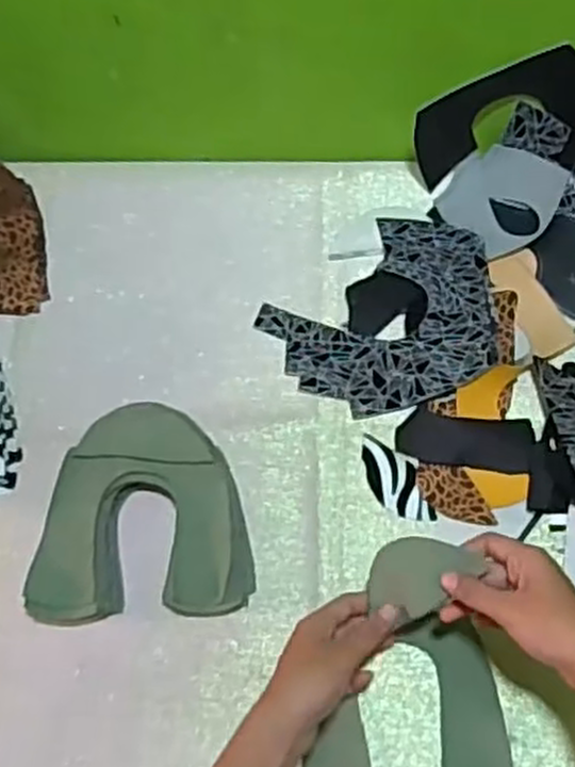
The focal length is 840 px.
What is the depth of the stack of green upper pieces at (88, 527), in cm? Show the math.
Edge pixels: (24, 584), (255, 584)
Real span ≈ 18.4 cm
Span in the image = 255 - 24 = 231 px
Depth = focal length * real span / span in the image = 840 * 18.4 / 231 = 66.9 cm
